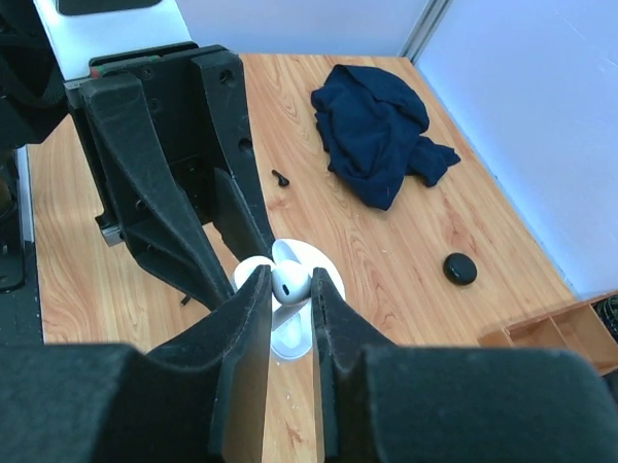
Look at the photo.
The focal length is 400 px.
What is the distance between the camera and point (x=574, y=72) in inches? 23.7 inches.
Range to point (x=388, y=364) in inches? 1.3 inches.
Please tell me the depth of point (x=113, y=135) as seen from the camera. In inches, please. 6.2 inches.
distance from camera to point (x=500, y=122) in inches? 28.7 inches.
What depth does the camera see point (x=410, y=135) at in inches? 24.2 inches.
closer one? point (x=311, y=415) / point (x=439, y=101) Point (x=311, y=415).
